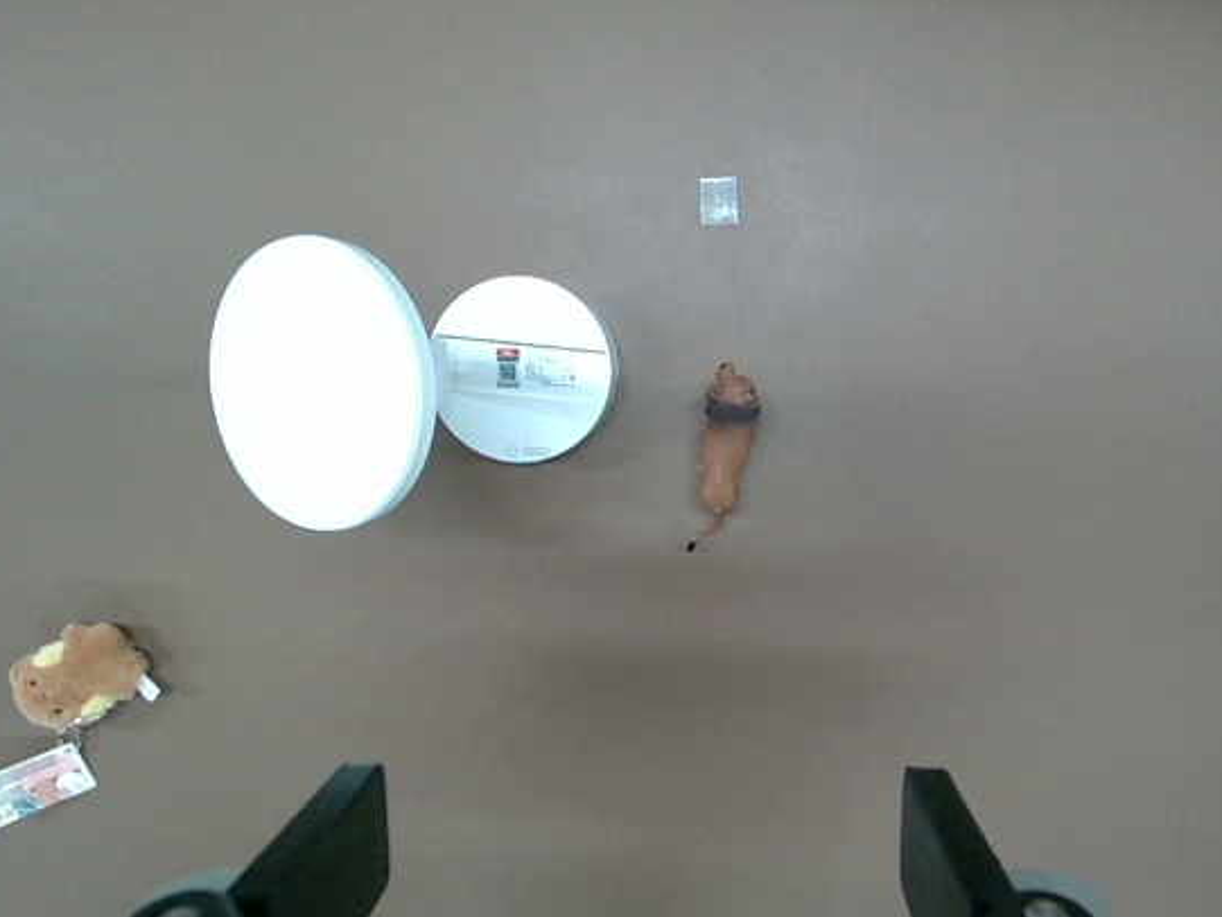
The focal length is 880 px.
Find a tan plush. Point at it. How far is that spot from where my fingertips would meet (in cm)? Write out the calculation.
Where the fingertips would meet: pixel (647, 787), depth: about 16.4 cm
Tan plush: pixel (71, 683), depth: about 58.1 cm
Forward = object depth - fingertip depth = 58.1 - 16.4 = 41.7 cm
Right of the fingertips: about -41.3 cm
Down from the fingertips: about 8.9 cm
Distance = sqrt(forward^2 + right^2 + down^2) = sqrt(41.7^2 + (-41.3)^2 + 8.9^2) = 59.4 cm
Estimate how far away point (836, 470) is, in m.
0.59
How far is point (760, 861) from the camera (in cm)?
61.9
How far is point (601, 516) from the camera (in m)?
0.59
